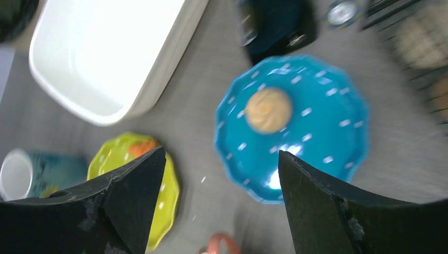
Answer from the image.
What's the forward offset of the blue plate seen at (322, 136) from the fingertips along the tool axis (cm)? Looks like 9.7 cm.
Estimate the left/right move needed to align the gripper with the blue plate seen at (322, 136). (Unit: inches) It's 5.1 in to the right.
